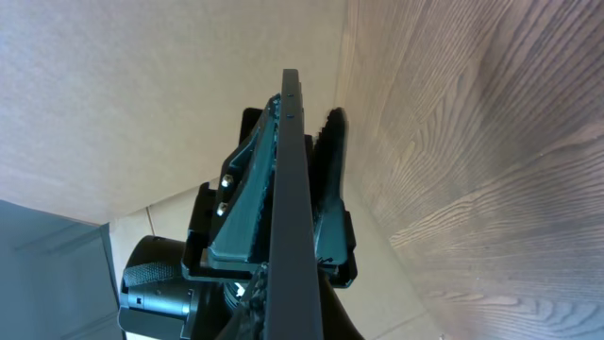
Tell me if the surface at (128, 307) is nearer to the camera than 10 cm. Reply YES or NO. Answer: NO
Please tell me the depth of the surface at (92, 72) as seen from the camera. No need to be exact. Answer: It's 44 cm away.
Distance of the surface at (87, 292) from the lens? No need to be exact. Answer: I'd say 264 cm.
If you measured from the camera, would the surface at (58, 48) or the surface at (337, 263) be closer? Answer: The surface at (337, 263), it seems.
